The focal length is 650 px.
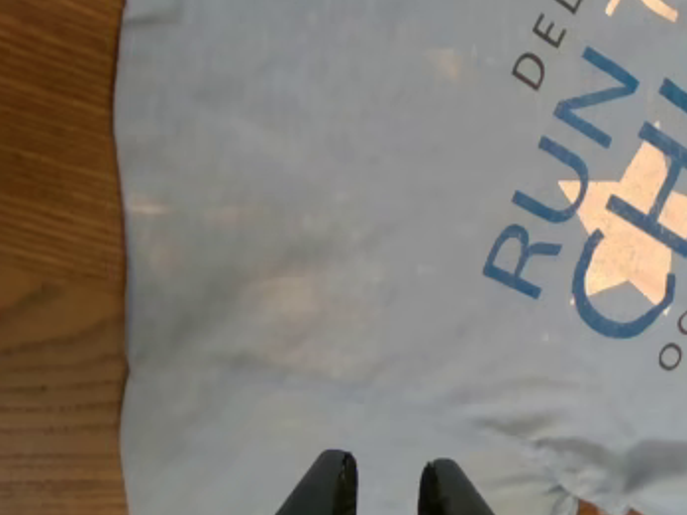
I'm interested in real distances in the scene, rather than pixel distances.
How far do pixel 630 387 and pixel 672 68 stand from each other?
5.94 inches

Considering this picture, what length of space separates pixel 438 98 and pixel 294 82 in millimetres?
57

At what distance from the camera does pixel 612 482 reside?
0.315 meters

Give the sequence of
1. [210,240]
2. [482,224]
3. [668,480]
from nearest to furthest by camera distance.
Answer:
[210,240] < [482,224] < [668,480]

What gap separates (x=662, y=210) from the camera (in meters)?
0.287

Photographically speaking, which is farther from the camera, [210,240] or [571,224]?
[571,224]

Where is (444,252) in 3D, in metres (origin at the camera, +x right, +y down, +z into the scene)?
(0.042, -0.002, 0.267)

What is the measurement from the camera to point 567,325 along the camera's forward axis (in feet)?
0.946

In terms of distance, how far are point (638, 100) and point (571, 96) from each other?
1.34 inches

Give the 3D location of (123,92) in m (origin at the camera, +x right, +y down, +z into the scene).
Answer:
(-0.075, -0.057, 0.227)

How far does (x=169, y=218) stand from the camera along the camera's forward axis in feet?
0.785

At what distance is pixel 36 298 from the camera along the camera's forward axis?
0.770 ft

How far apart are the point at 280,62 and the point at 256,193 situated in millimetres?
48

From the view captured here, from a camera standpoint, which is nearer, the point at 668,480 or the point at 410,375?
the point at 410,375

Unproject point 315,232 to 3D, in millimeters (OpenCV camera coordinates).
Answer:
(-10, -10, 253)

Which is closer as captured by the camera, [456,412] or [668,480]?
[456,412]

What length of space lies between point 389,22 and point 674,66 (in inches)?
5.20

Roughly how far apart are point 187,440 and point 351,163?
127 mm

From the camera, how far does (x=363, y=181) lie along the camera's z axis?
0.252 metres

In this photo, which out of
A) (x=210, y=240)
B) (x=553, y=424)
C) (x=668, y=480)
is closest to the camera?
(x=210, y=240)

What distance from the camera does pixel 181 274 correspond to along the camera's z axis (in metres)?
0.245

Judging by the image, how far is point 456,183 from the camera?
0.857ft

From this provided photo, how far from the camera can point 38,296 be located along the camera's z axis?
235mm
